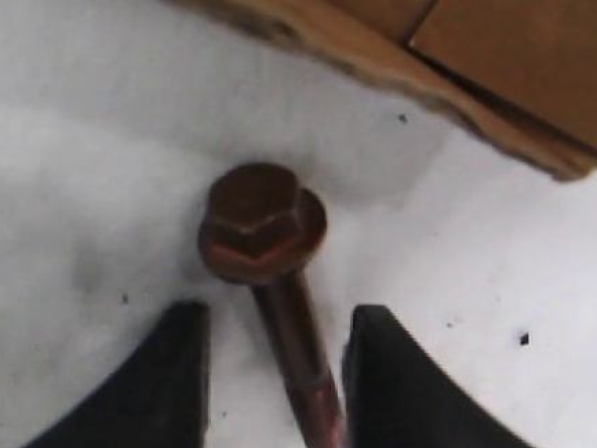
Pixel (x=463, y=324) is it farther from camera than pixel (x=385, y=330)? (yes/no) Yes.
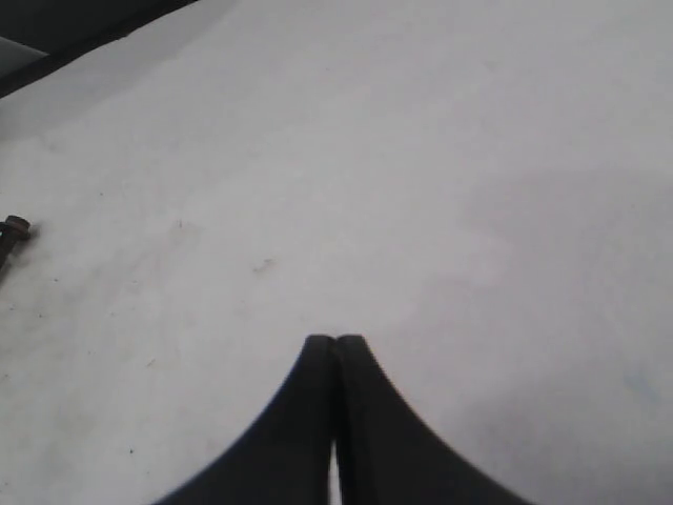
Pixel (x=20, y=258) is it farther from camera than pixel (x=607, y=270)? (yes/no) Yes.
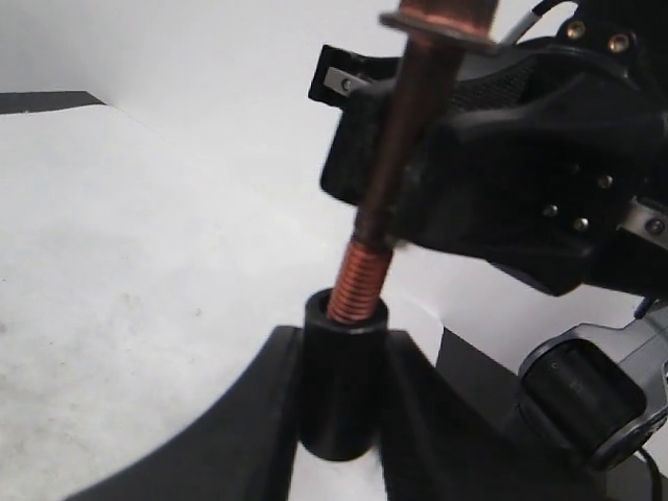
Pixel (x=201, y=459) is it farther from camera than pixel (x=49, y=480)? (yes/no) No.
